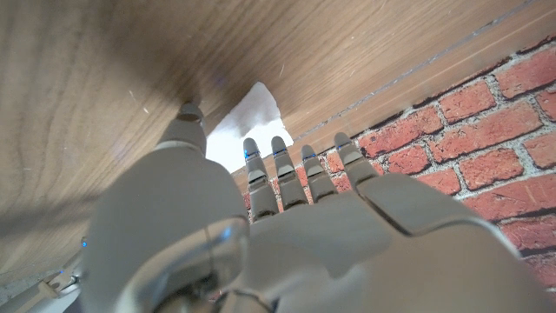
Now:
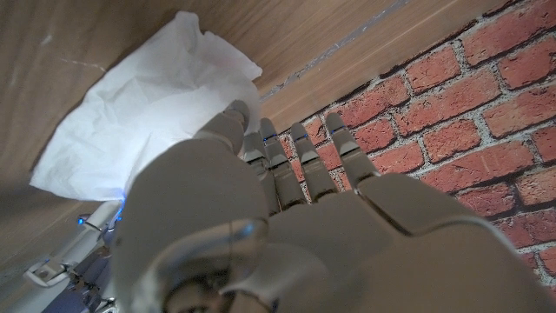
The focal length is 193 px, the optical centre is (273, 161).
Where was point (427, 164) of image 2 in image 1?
[465, 191]
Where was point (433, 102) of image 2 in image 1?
[467, 131]
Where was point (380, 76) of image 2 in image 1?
[414, 106]
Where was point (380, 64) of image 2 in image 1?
[413, 97]
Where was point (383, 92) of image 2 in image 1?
[416, 121]
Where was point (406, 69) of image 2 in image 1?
[439, 101]
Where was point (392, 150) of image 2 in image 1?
[426, 175]
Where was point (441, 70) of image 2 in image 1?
[475, 102]
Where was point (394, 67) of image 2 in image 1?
[427, 99]
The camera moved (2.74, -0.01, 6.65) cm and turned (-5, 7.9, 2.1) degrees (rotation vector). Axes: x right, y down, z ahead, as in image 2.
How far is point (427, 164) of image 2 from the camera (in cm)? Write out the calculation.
Same point in image 1: (465, 191)
Lens distortion: small
Corrected for the turn = (465, 191) rotated by (5, -7.9, -2.1) degrees = (418, 166)
Shift in x = 418 - 427 = -9 px, too small to triangulate
Estimated depth ≈ 42.0 cm
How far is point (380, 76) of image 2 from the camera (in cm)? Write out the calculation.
Same point in image 1: (414, 106)
Lens distortion: small, but non-square pixels can throw off triangulation
Estimated depth ≈ 43.3 cm
